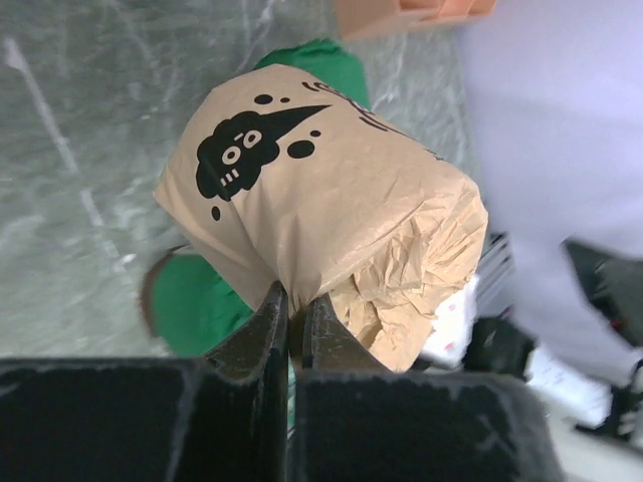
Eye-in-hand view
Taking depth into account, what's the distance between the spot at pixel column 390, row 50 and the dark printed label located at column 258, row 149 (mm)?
471
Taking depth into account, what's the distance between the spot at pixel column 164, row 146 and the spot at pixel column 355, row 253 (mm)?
282
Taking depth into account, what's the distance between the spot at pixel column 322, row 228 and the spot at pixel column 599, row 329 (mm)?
799
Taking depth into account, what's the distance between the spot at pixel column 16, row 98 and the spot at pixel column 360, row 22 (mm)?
348
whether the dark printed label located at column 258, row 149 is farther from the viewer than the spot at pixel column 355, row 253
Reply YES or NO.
YES
